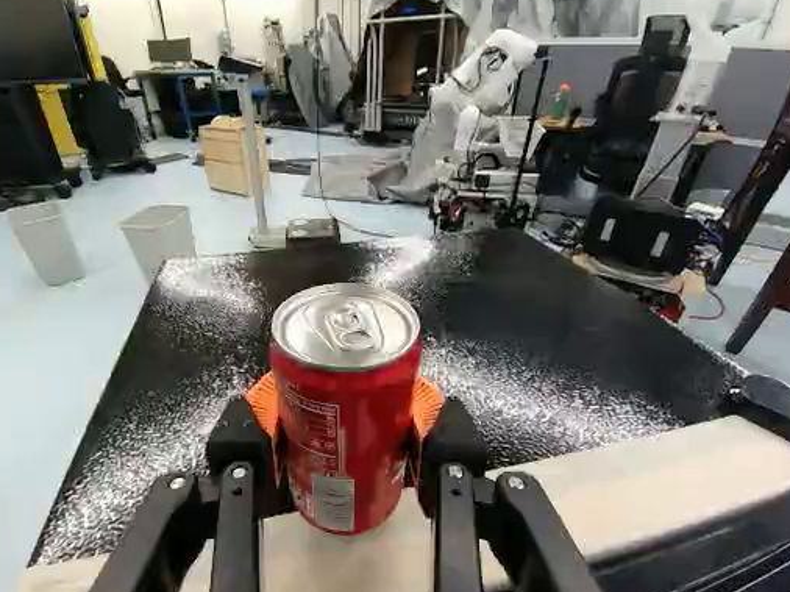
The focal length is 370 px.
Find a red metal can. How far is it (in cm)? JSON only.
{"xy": [345, 435], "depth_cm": 13.6}
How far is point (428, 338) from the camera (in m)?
0.317
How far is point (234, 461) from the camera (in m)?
0.130
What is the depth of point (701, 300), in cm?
190.5
